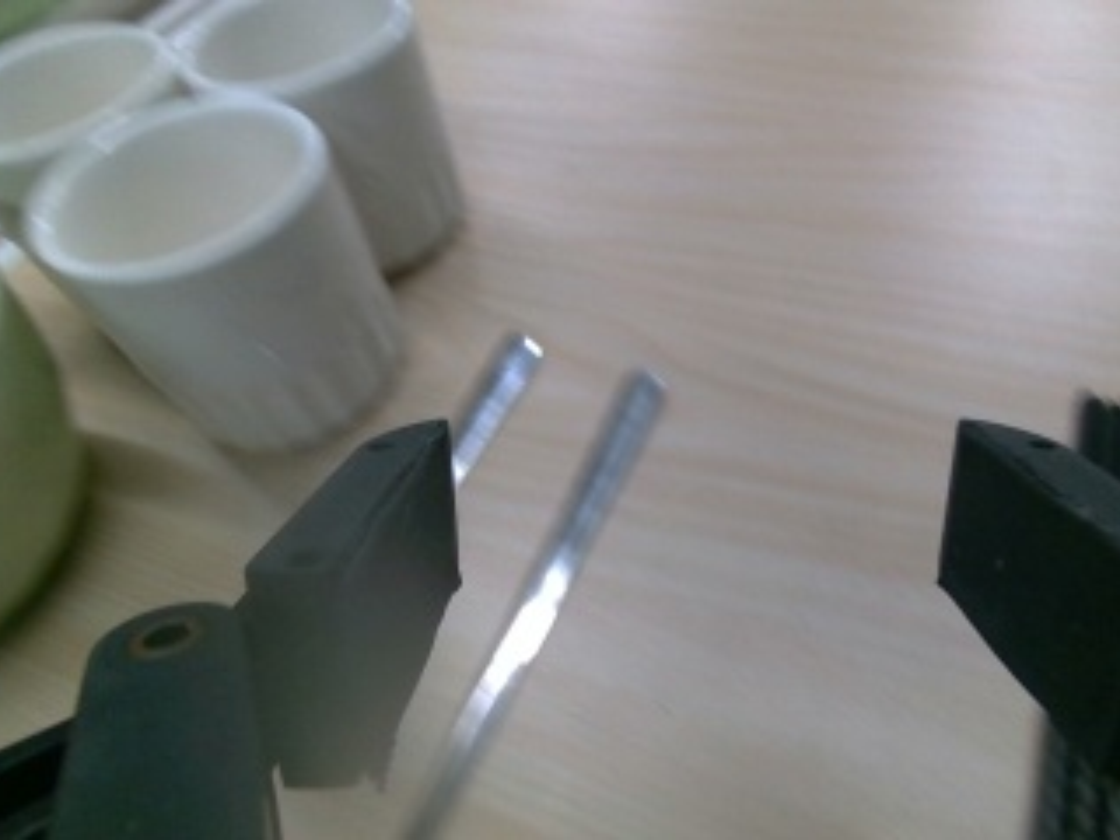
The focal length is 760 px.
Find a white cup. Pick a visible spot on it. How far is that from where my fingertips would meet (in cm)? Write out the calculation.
Where the fingertips would meet: at (692, 462), depth ≈ 11.2 cm
White cup: at (264, 267), depth ≈ 16.1 cm
Ahead = object depth - fingertip depth = 16.1 - 11.2 = 4.9 cm
Right of the fingertips ≈ -8.7 cm
Down from the fingertips ≈ -3.8 cm
Total distance = √(ahead² + right² + down²) = √(4.9² + (-8.7)² + (-3.8)²) = 10.7 cm
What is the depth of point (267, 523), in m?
0.196
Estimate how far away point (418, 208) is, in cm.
23.2
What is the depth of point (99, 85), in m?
0.223
